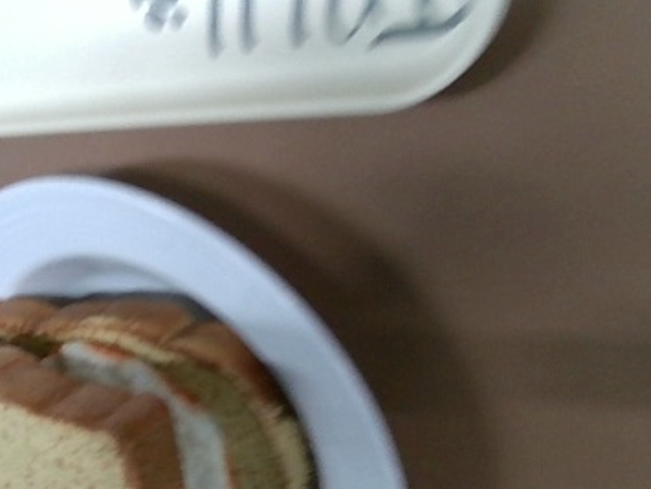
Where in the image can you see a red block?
not in frame
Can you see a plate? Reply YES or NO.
YES
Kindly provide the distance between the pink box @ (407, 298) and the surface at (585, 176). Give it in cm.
no pink box in this image
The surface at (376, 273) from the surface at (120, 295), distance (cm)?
10.1
